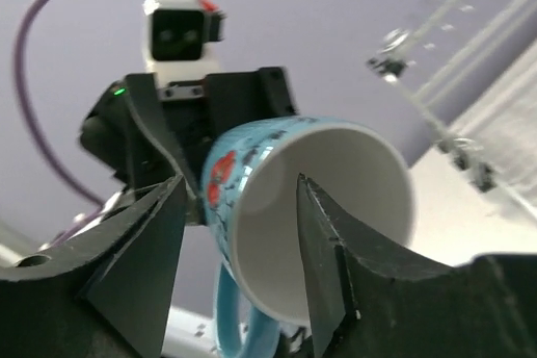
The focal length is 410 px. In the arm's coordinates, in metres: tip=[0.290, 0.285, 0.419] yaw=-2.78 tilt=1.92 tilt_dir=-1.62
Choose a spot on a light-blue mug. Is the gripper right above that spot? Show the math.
Light-blue mug: pixel (253, 165)
Spot straight below the gripper: (239, 186)
Gap right in the picture ≈ 0.010 m
Gap up in the picture ≈ -0.001 m
Picture right, in the arm's axes = (cos(yaw), sin(yaw)) = (cos(-2.78), sin(-2.78)) = (-0.935, -0.354)
Picture up, in the arm's axes = (-sin(yaw), cos(yaw)) = (0.354, -0.935)
Move = gap right · picture right + gap up · picture up = 0.010 · (-0.935, -0.354) + (-0.001) · (0.354, -0.935) = (-0.010, -0.003) m
Target = tip + move = (0.290, 0.285) + (-0.010, -0.003) = (0.280, 0.282) m
Length of the move = √((-0.010)² + (-0.003)²) = 0.010 m
Lined up (within 0.02 m)? 0.010 < 0.02, so yes
